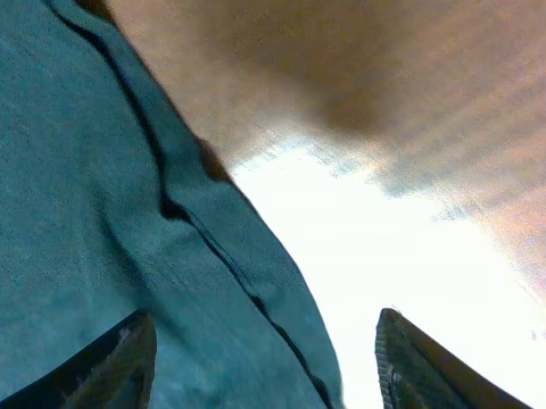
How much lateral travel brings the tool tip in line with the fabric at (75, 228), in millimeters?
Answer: Measured sideways from the fingers, the position of the fabric at (75, 228) is 78 millimeters left.
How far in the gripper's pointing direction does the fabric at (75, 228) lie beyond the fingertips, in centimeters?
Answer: The approach-axis offset between the TCP and the fabric at (75, 228) is 6.0 centimeters.
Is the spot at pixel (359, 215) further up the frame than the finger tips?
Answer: Yes.
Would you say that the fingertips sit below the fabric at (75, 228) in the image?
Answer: Yes.
